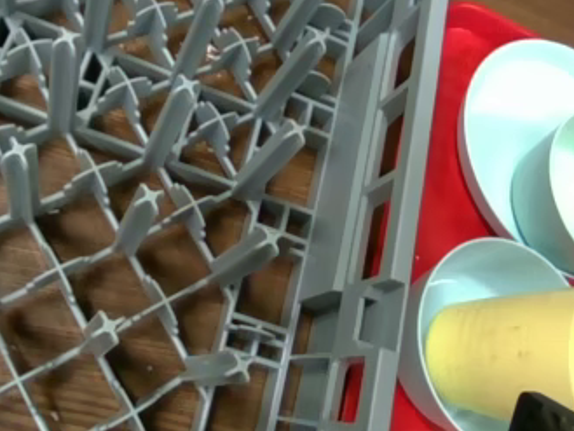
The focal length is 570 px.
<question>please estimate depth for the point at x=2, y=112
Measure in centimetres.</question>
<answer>Close to 28.6 cm.</answer>
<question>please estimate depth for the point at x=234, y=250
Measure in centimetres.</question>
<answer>Close to 26.2 cm.</answer>
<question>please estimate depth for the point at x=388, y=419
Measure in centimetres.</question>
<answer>Close to 22.1 cm.</answer>
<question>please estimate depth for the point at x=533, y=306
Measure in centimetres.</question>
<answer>Close to 28.2 cm.</answer>
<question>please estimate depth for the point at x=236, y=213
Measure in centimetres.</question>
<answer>Close to 32.6 cm.</answer>
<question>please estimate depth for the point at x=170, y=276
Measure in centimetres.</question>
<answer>Close to 30.3 cm.</answer>
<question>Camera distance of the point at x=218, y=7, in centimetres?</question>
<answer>Around 25.9 cm.</answer>
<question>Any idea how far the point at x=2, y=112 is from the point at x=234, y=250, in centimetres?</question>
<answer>14.6 cm or so.</answer>
